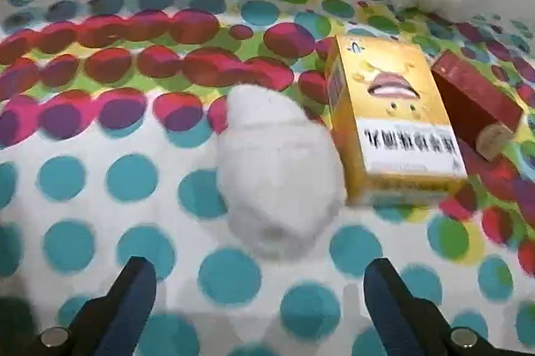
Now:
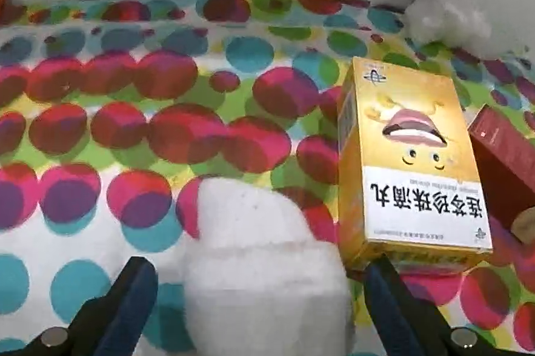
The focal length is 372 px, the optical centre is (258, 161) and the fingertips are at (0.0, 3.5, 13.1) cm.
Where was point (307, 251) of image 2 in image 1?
[308, 126]
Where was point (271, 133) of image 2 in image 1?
[278, 68]
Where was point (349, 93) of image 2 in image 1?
[336, 60]
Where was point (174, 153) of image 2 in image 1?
[204, 80]
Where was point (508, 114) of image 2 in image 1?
[476, 65]
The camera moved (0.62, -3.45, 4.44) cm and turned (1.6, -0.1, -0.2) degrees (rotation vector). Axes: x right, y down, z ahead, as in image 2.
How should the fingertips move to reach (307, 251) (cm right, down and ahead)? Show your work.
Match in image 1: (308, 126)
Lens distortion: small
Corrected for the turn = (308, 126) rotated by (-1.6, 0.1, 0.2) degrees = (309, 137)
Shift in y = 137 - 251 = -114 px
Pixels from centre = 137 - 161 = -24 px
Depth = (focal length × move down - pixels from centre × move ahead) / shift = (372 × (-3.45) - (-24) × 4.44) / (-114) = (-1283.4 - (-106.56)) / (-114) = -1176.84 / (-114) = 10.3 cm
Right of the camera = (x - centre x) × depth / focal length = (307 - 258) × 10.3 / 372 = 1.4 cm
Down from the camera = (y - centre y) × depth / focal length = (251 - 161) × 10.3 / 372 = 2.5 cm
From the fingertips = (right, down, depth) - fingertips = (1.4, 2.5, 10.3) - (0.0, 3.5, 13.1) = (1.4, -1.0, -2.8) cm
Between the fingers? maybe
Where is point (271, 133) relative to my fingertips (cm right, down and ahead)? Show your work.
Match in image 1: (278, 68)
Lens distortion: small
Corrected for the turn = (278, 68) rotated by (-1.6, 0.1, 0.2) degrees = (279, 79)
Shift in y = 79 - 133 = -54 px
Pixels from centre = 79 - 161 = -82 px
Depth = (focal length × move down - pixels from centre × move ahead) / shift = (372 × (-3.45) - (-82) × 4.44) / (-54) = (-1283.4 - (-364.08)) / (-54) = -919.32 / (-54) = 17.0 cm
Right of the camera = (x - centre x) × depth / focal length = (271 - 258) × 17.0 / 372 = 0.6 cm
Down from the camera = (y - centre y) × depth / focal length = (133 - 161) × 17.0 / 372 = -1.3 cm
From the fingertips = (right, down, depth) - fingertips = (0.6, -1.3, 17.0) - (0.0, 3.5, 13.1) = (0.6, -4.8, 3.9) cm
Between the fingers? no
